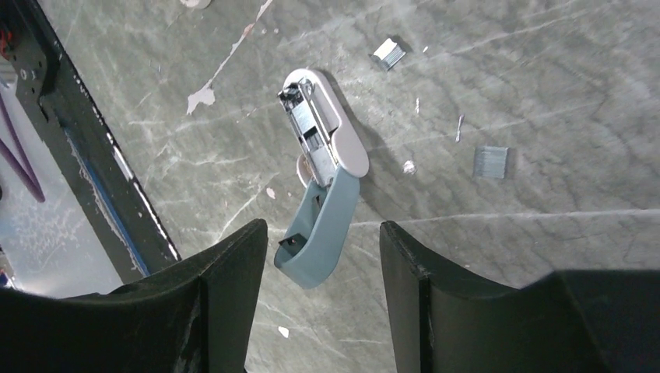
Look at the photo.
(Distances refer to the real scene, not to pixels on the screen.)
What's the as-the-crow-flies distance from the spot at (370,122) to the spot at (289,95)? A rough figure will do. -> ~4 centimeters
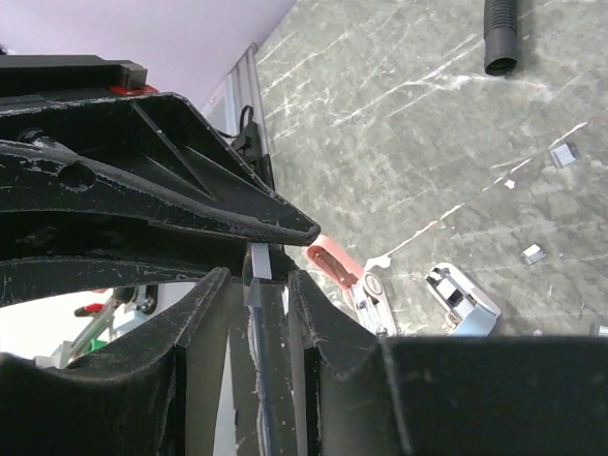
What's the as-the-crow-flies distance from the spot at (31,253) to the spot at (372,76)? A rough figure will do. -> ~45 centimeters
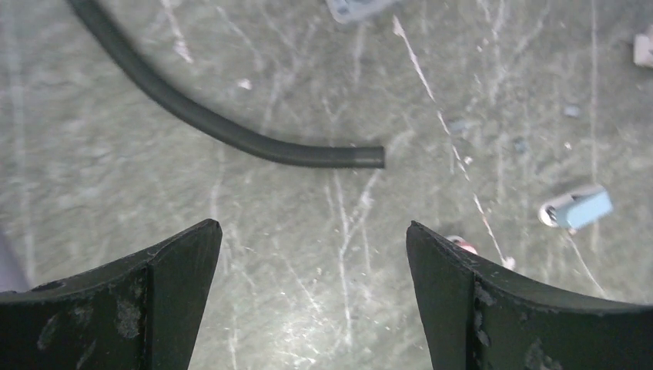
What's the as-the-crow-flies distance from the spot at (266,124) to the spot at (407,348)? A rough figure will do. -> ~30 centimeters
